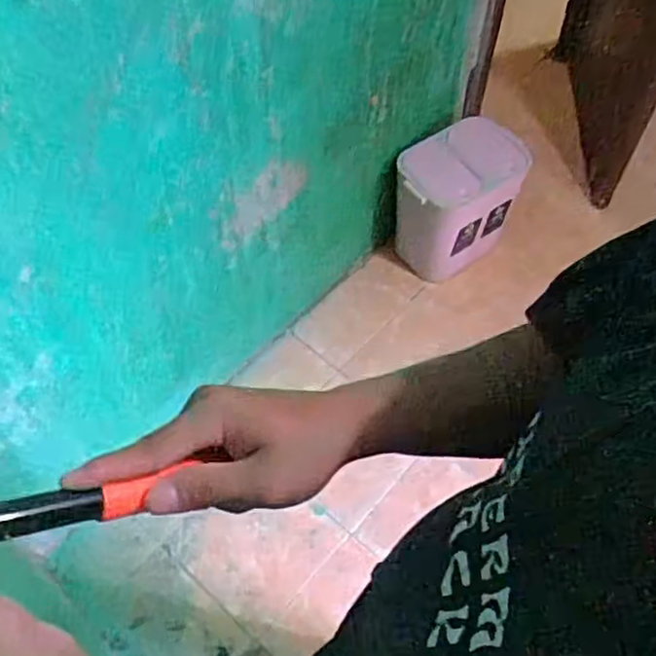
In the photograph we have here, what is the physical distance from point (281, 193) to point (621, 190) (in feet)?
3.657

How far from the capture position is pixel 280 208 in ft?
4.951

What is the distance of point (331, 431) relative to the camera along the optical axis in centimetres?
40.2

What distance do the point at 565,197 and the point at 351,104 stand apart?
30.74 inches

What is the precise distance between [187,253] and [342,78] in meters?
0.517

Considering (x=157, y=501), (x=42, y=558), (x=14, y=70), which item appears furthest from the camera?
(x=42, y=558)

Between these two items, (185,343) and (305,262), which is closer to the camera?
(185,343)

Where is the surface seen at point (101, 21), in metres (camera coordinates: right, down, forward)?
(-0.297, -0.402, 0.910)

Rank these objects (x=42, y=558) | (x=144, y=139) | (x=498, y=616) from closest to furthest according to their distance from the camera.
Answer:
(x=498, y=616) < (x=144, y=139) < (x=42, y=558)

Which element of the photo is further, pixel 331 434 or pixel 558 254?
pixel 558 254

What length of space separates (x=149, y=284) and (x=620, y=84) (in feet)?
4.691

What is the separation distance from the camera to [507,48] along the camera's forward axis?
2.587m

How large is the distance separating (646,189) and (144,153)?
1.569 metres

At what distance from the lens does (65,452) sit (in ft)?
4.402

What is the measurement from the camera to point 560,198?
198.4 cm

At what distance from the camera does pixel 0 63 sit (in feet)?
2.776

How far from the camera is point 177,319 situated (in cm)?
142.3

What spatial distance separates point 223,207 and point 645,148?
1.333 metres

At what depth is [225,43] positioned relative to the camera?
1123 millimetres

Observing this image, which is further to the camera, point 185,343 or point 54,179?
point 185,343

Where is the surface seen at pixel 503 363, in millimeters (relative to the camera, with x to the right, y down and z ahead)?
(125, 25, 493)

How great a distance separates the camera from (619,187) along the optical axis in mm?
2027

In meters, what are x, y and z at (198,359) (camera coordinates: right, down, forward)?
(-0.298, 0.073, 1.588)
